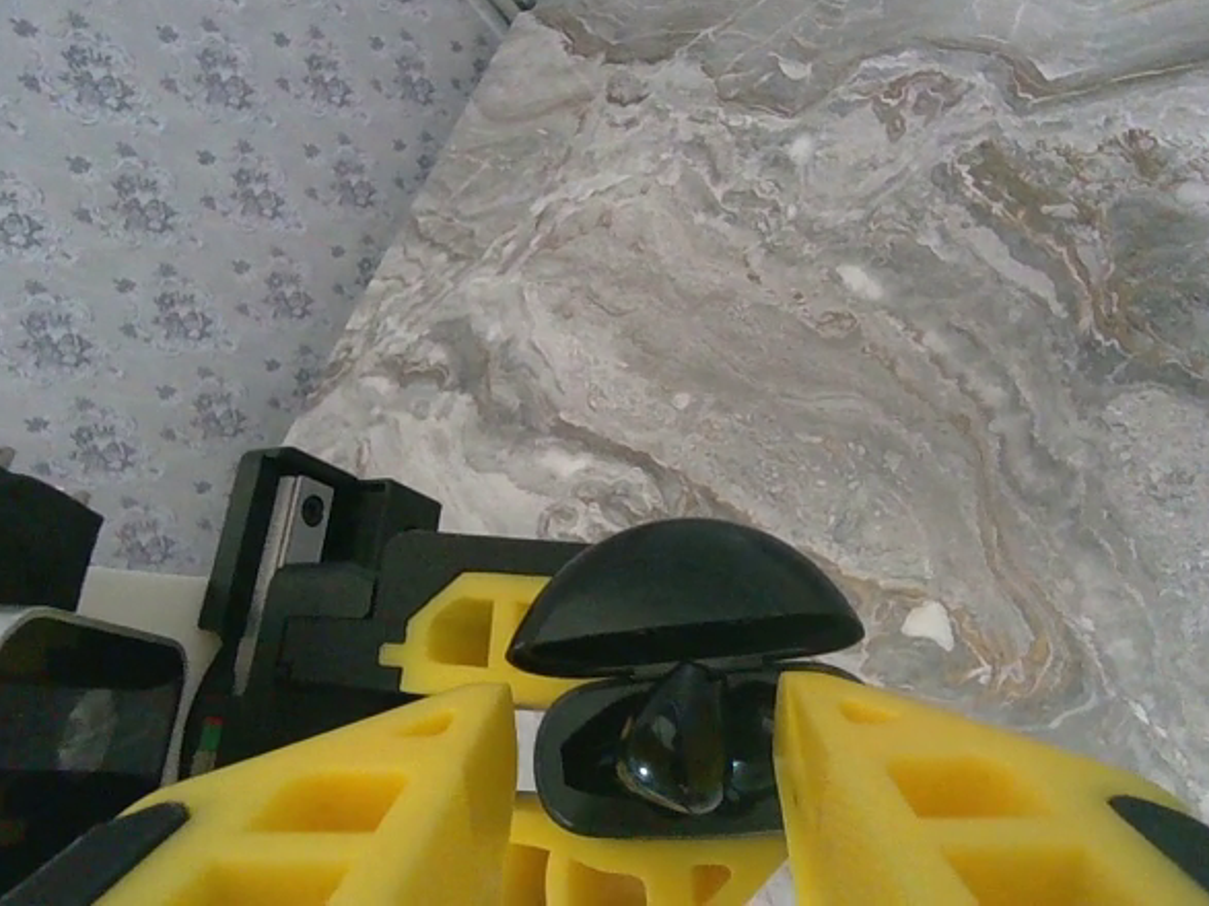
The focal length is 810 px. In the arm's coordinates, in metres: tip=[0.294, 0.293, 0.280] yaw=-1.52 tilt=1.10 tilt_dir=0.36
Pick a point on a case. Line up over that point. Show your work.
Case: pixel (596, 793)
Going straight down, the gripper lands at: (654, 720)
Error right in the picture ≈ -0.017 m
Error up in the picture ≈ -0.006 m
Picture right, in the arm's axes = (cos(yaw), sin(yaw)) = (cos(-1.52), sin(-1.52)) = (0.051, -0.999)
Picture up, in the arm's axes = (-sin(yaw), cos(yaw)) = (0.999, 0.051)
Move = error right · picture right + error up · picture up = -0.017 · (0.051, -0.999) + (-0.006) · (0.999, 0.051) = (-0.007, 0.017) m
New position = tip + move = (0.294, 0.293) + (-0.007, 0.017) = (0.287, 0.310) m
Distance to move = √((-0.007)² + 0.017²) = 0.018 m
Lined up before moving (within 0.02 m)? 0.018 < 0.02, so yes
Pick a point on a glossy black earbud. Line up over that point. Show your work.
Glossy black earbud: pixel (676, 744)
Going straight down, the gripper lands at: (654, 720)
Error right in the picture ≈ 0.002 m
Error up in the picture ≈ -0.003 m
Picture right, in the arm's axes = (cos(yaw), sin(yaw)) = (cos(-1.52), sin(-1.52)) = (0.051, -0.999)
Picture up, in the arm's axes = (-sin(yaw), cos(yaw)) = (0.999, 0.051)
Move = error right · picture right + error up · picture up = 0.002 · (0.051, -0.999) + (-0.003) · (0.999, 0.051) = (-0.003, -0.002) m
New position = tip + move = (0.294, 0.293) + (-0.003, -0.002) = (0.291, 0.291) m
Distance to move = √((-0.003)² + (-0.002)²) = 0.004 m
Lined up before moving (within 0.02 m)? 0.004 < 0.02, so yes
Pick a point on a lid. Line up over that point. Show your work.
Lid: pixel (686, 594)
Going straight down, the gripper lands at: (654, 720)
Error right in the picture ≈ 0.006 m
Error up in the picture ≈ 0.014 m
Picture right, in the arm's axes = (cos(yaw), sin(yaw)) = (cos(-1.52), sin(-1.52)) = (0.051, -0.999)
Picture up, in the arm's axes = (-sin(yaw), cos(yaw)) = (0.999, 0.051)
Move = error right · picture right + error up · picture up = 0.006 · (0.051, -0.999) + 0.014 · (0.999, 0.051) = (0.014, -0.005) m
New position = tip + move = (0.294, 0.293) + (0.014, -0.005) = (0.308, 0.288) m
Distance to move = √(0.014² + (-0.005)²) = 0.015 m
Lined up before moving (within 0.02 m)? 0.015 < 0.02, so yes
